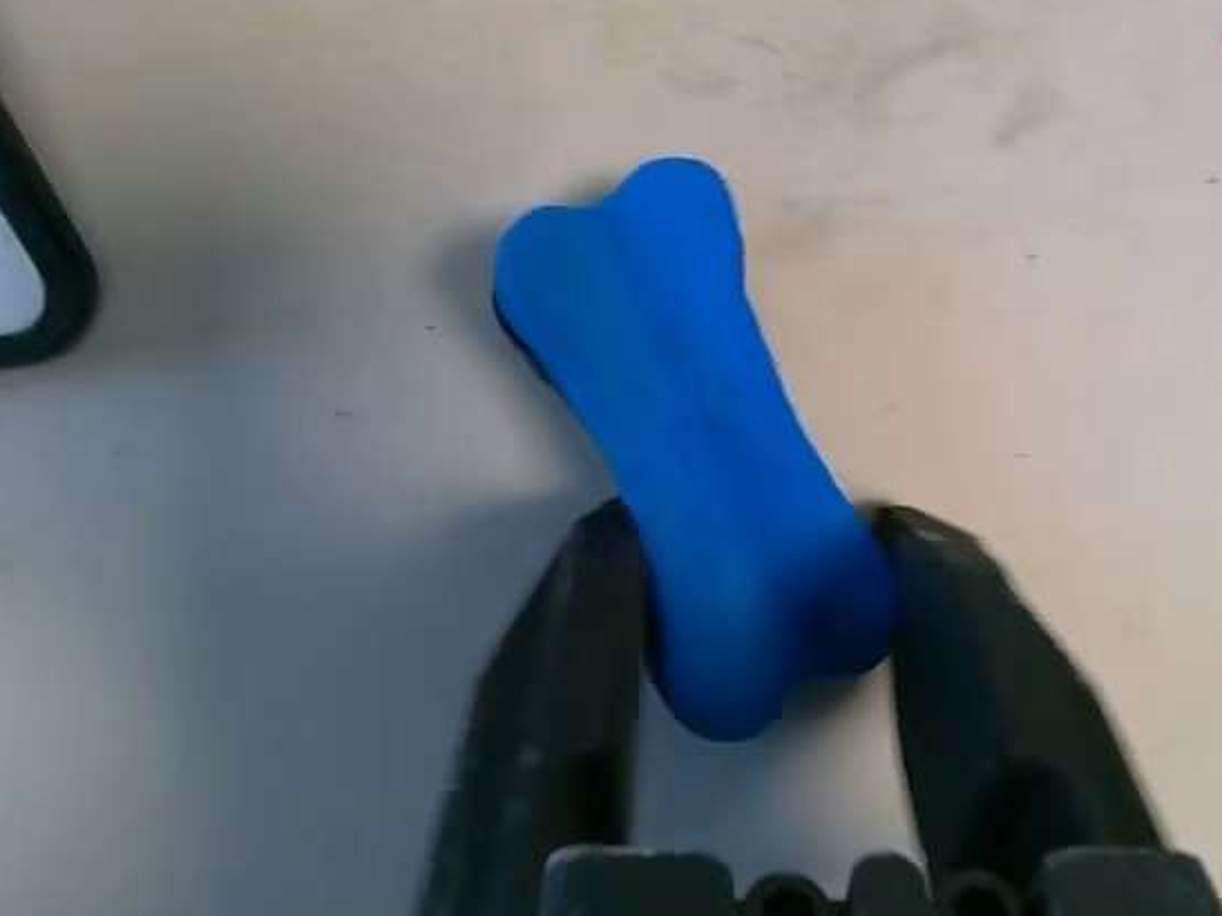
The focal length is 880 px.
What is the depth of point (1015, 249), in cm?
14.0
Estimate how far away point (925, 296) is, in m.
0.139
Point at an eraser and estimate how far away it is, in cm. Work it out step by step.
Position in the image: (693, 412)
Edge pixels: (593, 204), (795, 684)
Apparent size = √((795 - 593)² + (684 - 204)²) = 521 px
Actual size ≈ 7.0 cm
Distance = focal length · actual size / apparent size = 880 · 7.0 / 521 = 11.8 cm
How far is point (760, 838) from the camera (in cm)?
13.2
